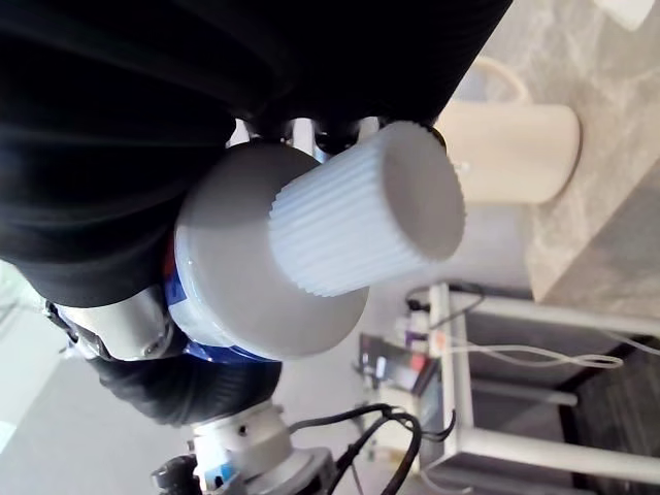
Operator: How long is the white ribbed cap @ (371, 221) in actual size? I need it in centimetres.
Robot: It comes to about 5.0 centimetres.
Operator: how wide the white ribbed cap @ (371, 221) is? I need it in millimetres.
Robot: 32 millimetres or so.
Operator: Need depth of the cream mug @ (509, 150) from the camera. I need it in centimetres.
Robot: Depth: 22.8 centimetres.
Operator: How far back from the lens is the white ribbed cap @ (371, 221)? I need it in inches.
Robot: That's 2.5 inches.
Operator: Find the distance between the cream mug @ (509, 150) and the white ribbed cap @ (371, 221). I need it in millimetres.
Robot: Somewhere around 220 millimetres.
